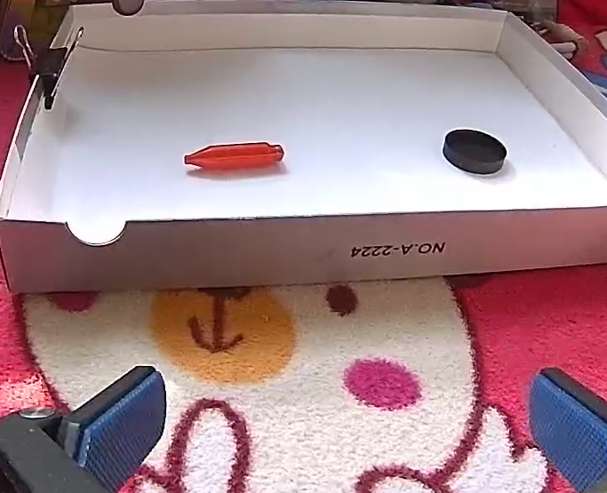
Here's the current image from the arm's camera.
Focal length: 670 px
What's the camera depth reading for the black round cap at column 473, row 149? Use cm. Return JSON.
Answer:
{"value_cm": 33.5}
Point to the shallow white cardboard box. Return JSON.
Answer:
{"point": [339, 255]}
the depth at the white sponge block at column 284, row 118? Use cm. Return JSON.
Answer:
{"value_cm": null}
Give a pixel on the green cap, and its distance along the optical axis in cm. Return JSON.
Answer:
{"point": null, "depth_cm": null}
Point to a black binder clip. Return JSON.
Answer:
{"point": [50, 67]}
